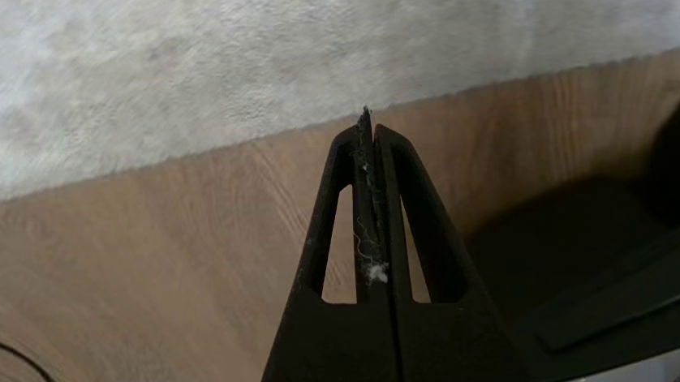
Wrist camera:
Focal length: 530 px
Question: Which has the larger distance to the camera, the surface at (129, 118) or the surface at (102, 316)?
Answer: the surface at (102, 316)

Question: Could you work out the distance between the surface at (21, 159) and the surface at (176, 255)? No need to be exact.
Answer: 196 mm

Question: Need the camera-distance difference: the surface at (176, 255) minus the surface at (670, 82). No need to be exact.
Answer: 135 mm

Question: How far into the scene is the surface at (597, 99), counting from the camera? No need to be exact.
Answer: 485 mm

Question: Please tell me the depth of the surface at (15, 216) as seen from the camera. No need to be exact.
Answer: 564 mm

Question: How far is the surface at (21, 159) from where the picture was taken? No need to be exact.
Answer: 498 mm

